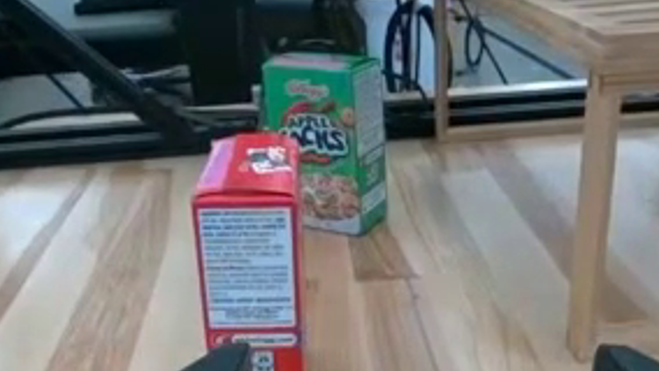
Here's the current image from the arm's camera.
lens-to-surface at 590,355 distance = 0.385 meters.
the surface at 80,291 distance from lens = 0.504 meters.
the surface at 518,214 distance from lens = 0.568 meters.
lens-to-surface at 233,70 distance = 1.143 meters.
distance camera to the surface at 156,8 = 1.220 meters.
